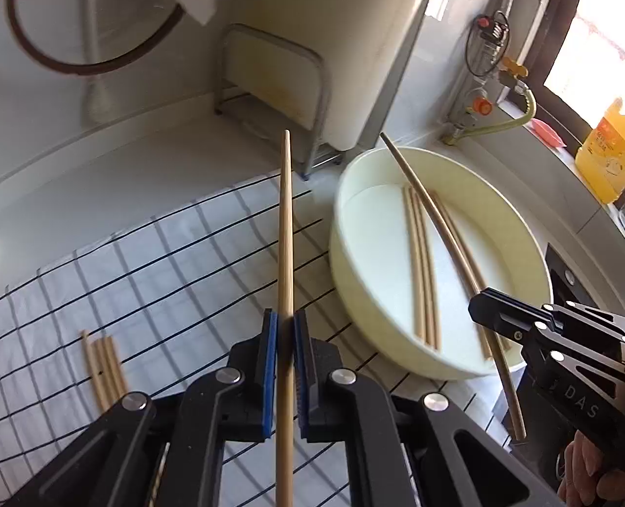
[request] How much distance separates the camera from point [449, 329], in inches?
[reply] 11.0 in
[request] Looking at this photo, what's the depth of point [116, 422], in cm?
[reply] 5.0 cm
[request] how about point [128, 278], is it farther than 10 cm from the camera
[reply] yes
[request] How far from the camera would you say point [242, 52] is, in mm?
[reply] 344 mm
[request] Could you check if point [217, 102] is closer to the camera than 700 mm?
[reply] yes
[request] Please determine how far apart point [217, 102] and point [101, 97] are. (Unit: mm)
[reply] 200 mm
